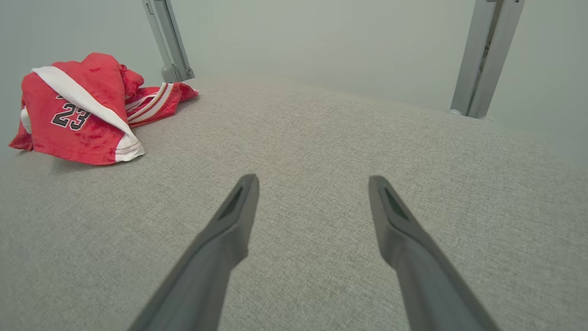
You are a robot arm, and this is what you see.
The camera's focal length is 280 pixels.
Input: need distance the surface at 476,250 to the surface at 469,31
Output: 20.2in
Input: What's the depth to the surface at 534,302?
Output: 6.1in
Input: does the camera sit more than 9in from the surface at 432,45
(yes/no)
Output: yes
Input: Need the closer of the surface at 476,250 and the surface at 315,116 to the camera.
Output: the surface at 476,250
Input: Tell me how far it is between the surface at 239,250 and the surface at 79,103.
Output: 14.2in
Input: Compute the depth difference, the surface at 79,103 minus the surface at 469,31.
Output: -7.3in
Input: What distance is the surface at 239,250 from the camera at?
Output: 3.3in
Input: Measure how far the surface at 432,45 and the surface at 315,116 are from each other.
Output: 15.2in
